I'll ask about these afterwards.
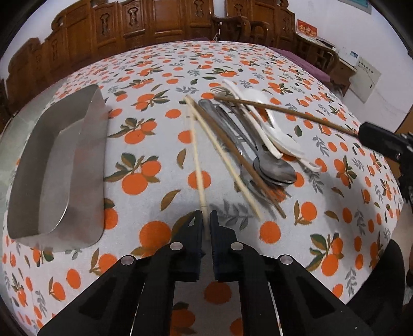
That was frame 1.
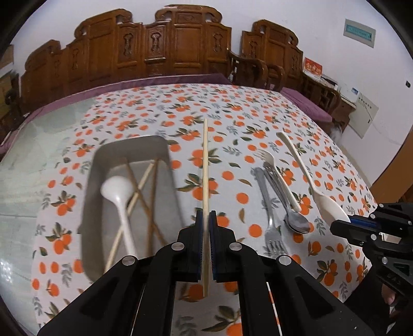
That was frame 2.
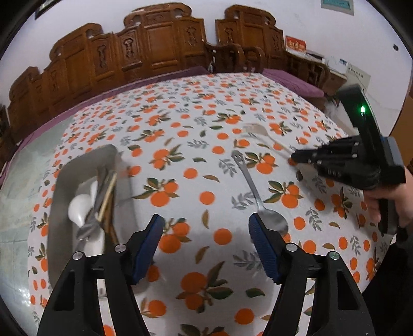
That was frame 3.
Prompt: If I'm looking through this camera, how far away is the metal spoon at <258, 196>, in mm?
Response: 210 mm

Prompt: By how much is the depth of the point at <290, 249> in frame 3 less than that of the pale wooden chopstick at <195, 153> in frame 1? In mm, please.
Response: 97 mm

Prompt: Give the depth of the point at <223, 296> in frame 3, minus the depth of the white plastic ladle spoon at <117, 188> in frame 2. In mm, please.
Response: -69 mm

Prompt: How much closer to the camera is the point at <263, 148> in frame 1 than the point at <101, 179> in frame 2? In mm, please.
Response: 48 mm

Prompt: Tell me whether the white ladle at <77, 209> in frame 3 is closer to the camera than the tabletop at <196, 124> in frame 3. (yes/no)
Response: yes

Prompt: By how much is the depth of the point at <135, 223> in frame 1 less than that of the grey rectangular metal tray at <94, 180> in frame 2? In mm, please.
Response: 67 mm

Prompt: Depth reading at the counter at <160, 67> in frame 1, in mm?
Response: 289 mm

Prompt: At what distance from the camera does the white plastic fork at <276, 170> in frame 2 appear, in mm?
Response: 278 mm

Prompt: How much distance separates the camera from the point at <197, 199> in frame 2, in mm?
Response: 236 mm

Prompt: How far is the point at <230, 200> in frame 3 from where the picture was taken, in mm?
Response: 207 mm

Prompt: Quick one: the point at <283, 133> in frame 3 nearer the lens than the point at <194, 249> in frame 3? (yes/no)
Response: no

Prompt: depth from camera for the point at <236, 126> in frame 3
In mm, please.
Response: 313 mm

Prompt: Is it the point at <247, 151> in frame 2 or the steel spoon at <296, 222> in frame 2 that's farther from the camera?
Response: the point at <247, 151> in frame 2

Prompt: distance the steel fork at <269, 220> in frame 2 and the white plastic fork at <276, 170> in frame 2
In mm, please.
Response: 102 mm

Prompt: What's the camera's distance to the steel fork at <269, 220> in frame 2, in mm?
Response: 222 mm

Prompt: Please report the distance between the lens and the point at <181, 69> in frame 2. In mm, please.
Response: 1013 mm

